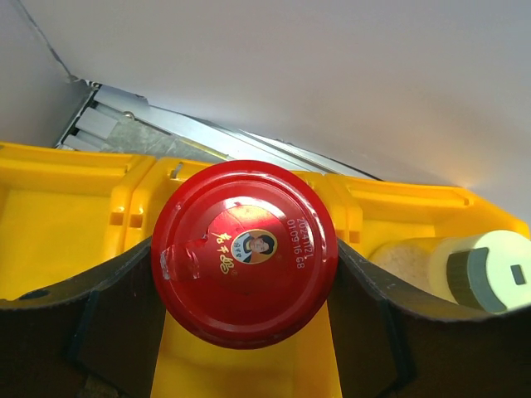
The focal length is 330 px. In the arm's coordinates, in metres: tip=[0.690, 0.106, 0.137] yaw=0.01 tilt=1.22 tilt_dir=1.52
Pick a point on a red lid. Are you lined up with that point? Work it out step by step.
Red lid: pixel (244, 246)
Going straight down, the gripper lands at: (251, 239)
Error right in the picture: about -0.007 m
Error up in the picture: about -0.012 m
Picture right, in the arm's axes = (cos(yaw), sin(yaw)) = (cos(0.01), sin(0.01)) = (1.000, 0.010)
Picture up, in the arm's axes = (-sin(yaw), cos(yaw)) = (-0.010, 1.000)
Move = error right * picture right + error up * picture up = -0.007 * (1.000, 0.010) + (-0.012) * (-0.010, 1.000) = (-0.007, -0.012) m
Target = tip + move = (0.690, 0.106) + (-0.007, -0.012) = (0.683, 0.094) m
Distance to move = sqrt((-0.007)^2 + (-0.012)^2) = 0.014 m
Lined up (within 0.02 m)? 0.014 < 0.02, so yes
